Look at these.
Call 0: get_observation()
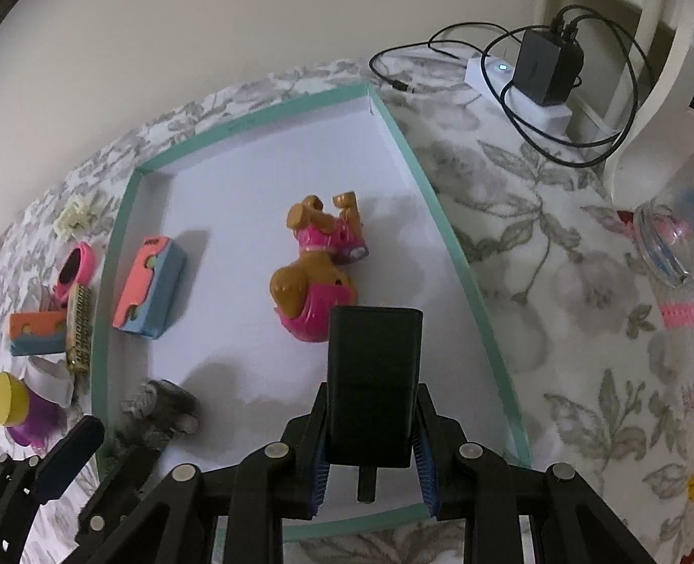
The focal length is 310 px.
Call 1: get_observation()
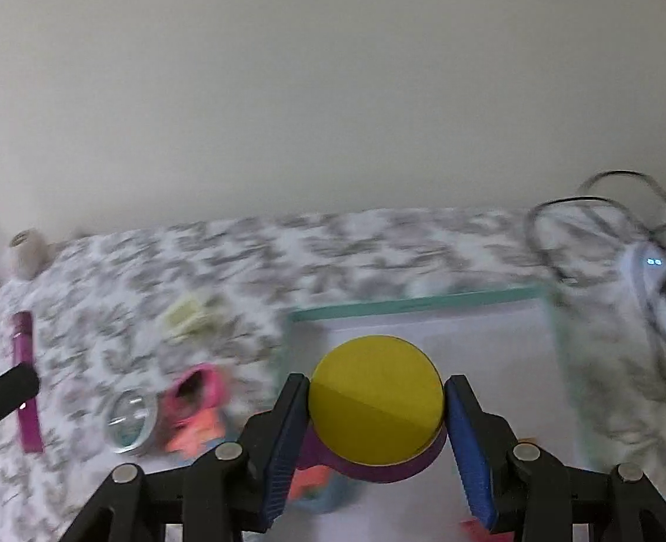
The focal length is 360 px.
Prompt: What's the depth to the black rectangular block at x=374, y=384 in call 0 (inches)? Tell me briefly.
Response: Estimated at 3.5 inches.

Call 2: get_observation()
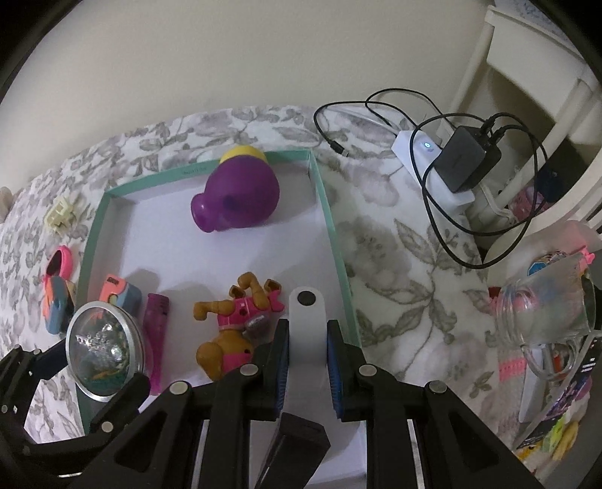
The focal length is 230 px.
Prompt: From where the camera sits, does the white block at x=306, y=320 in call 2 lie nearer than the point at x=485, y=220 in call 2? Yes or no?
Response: Yes.

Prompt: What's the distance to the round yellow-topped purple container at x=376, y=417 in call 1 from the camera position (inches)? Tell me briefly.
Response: Looks like 4.1 inches.

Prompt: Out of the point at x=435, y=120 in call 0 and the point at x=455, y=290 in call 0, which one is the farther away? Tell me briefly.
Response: The more distant is the point at x=435, y=120 in call 0.

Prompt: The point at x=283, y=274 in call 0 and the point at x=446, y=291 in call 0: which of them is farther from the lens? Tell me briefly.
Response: The farther one is the point at x=446, y=291 in call 0.

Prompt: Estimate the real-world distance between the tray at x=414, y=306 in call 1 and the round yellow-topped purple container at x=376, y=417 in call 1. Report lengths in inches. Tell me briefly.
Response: approx 8.1 inches

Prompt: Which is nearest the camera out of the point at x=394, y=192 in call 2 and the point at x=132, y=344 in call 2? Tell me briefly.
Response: The nearer one is the point at x=132, y=344 in call 2.

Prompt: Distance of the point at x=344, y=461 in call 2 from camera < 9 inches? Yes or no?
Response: Yes.

